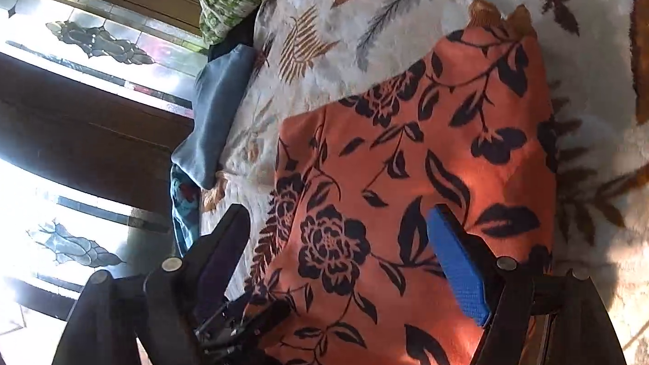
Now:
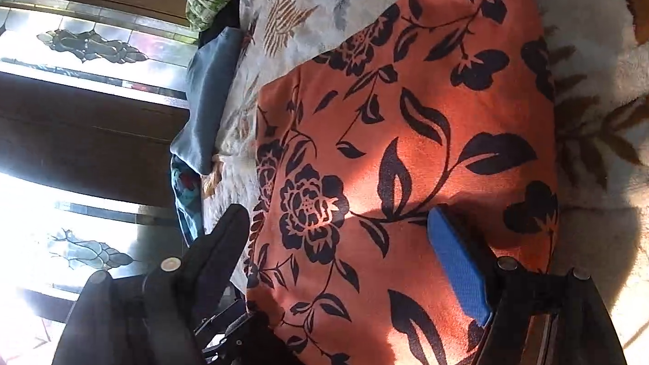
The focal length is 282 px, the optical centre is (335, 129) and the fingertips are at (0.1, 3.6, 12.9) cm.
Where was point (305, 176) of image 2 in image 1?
[328, 215]
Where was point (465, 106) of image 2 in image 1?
[484, 177]
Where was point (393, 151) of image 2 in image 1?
[416, 207]
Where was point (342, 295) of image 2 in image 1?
[359, 325]
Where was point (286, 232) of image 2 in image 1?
[304, 263]
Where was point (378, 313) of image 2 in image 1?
[393, 342]
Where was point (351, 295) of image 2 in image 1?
[368, 325]
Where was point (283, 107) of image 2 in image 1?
[305, 144]
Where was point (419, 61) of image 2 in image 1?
[443, 125]
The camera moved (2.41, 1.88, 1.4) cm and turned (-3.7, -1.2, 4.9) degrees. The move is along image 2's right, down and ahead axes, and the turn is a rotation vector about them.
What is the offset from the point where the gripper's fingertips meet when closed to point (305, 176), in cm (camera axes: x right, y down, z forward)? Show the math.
Same point in image 1: (328, 215)
Lens distortion: small
Corrected for the turn = (328, 215) rotated by (3.7, 1.2, -4.9) degrees = (340, 195)
Parallax in x = 340 - 305 = 35 px
Pixels from centre = 340 - 335 = 5 px
Depth = (focal length * move right - pixels from centre * move ahead) / parallax = (282 * 2.41 - 5 * 1.4) / 35 = (679.62 - 7) / 35 = 672.62 / 35 = 19.2 cm
Right of the camera = (x - centre x) * depth / focal length = (305 - 335) * 19.2 / 282 = -2.0 cm
Down from the camera = (y - centre y) * depth / focal length = (176 - 129) * 19.2 / 282 = 3.2 cm
From the fingertips = (right, down, depth) - fingertips = (-2.0, 3.2, 19.2) - (0.1, 3.6, 12.9) = (-2.1, -0.4, 6.3) cm
Would closing now pinch that exact spot? no
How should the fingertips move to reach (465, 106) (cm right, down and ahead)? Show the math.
Same point in image 1: (484, 177)
Lens distortion: too large to triangulate
Depth by eye: about 11.0 cm
Right of the camera: about 5.5 cm
Down from the camera: about -1.0 cm
From the fingertips = (right, down, depth) - fingertips = (5.5, -1.0, 11.0) - (0.1, 3.6, 12.9) = (5.4, -4.6, -1.9) cm
Would closing now pinch that exact spot? no
